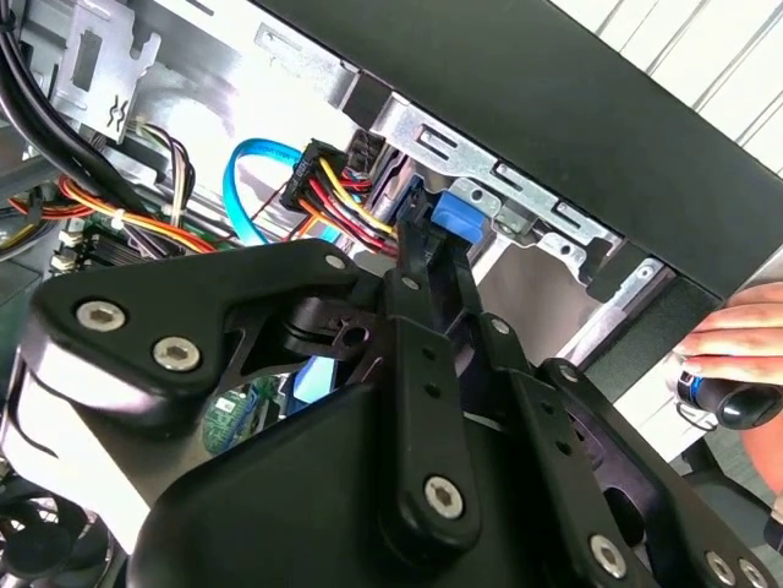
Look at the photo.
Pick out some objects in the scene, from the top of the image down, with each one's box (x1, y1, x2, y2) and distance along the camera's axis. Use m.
- blue flat cable: [223, 138, 302, 246], 0.157 m
- green circuit board: [202, 376, 278, 456], 0.389 m
- black cooling fan: [0, 475, 111, 588], 0.320 m

